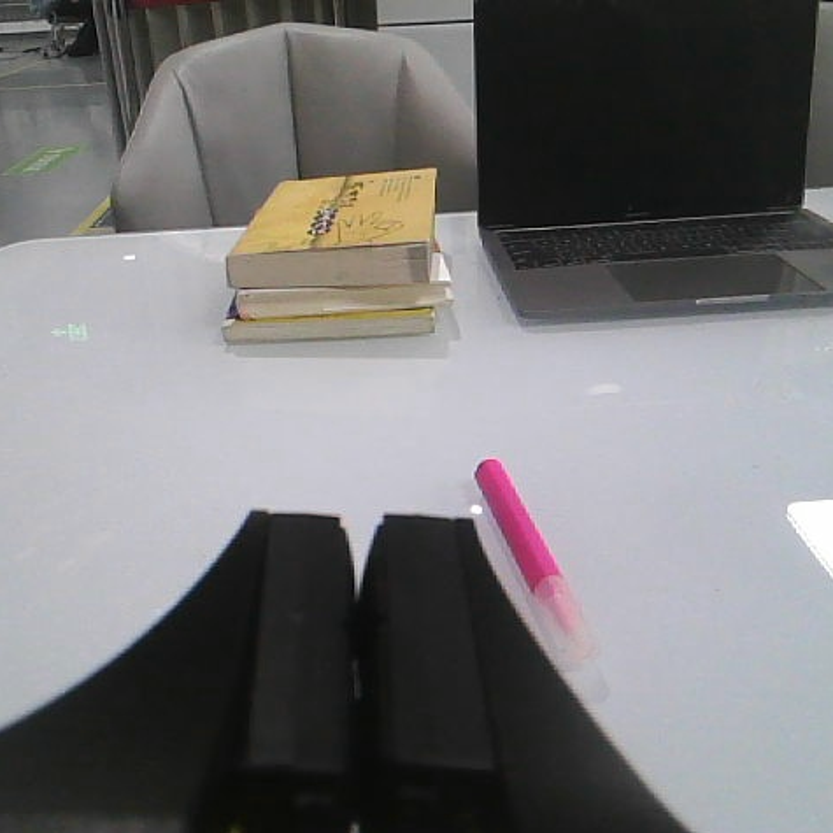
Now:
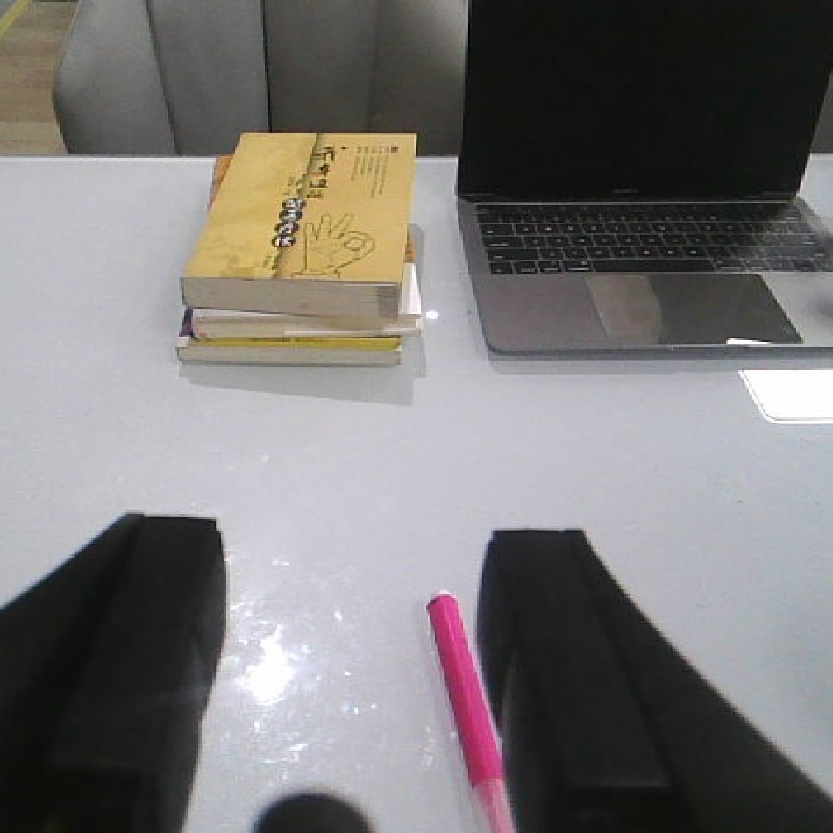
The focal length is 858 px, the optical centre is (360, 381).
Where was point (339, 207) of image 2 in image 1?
[369, 209]
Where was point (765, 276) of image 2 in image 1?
[781, 254]
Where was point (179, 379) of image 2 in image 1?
[228, 355]
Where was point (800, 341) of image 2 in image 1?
[825, 290]
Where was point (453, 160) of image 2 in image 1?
[472, 212]
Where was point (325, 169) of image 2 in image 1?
[355, 193]
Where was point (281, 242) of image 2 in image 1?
[317, 232]
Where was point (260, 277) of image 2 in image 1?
[298, 250]
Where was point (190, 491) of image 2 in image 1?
[237, 422]
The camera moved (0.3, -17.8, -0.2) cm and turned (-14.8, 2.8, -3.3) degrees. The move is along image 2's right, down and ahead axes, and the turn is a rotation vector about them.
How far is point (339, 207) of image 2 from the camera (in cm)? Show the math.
Match in image 1: (369, 209)
Lens distortion: small
Without the rotation = (369, 209) rotated by (14.8, -2.8, 3.3) degrees = (343, -40)
Disparity in y = -40 - 207 = -247 px
Pixels from centre = -40 - 381 = -421 px
Depth = (focal length × move down - pixels from centre × move ahead) / disparity = (858 × (-17.8) - (-421) × (-0.2)) / (-247) = (-15272.4 - 84.2) / (-247) = -15356.6 / (-247) = 62.2 cm
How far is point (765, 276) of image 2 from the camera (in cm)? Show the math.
Match in image 1: (781, 254)
Lens distortion: small
Without the rotation = (781, 254) rotated by (14.8, -2.8, 3.3) degrees = (771, 45)
Disparity in y = 45 - 276 = -231 px
Pixels from centre = 45 - 381 = -336 px
Depth = (focal length × move down - pixels from centre × move ahead) / disparity = (858 × (-17.8) - (-336) × (-0.2)) / (-231) = (-15272.4 - 67.2) / (-231) = -15339.6 / (-231) = 66.4 cm
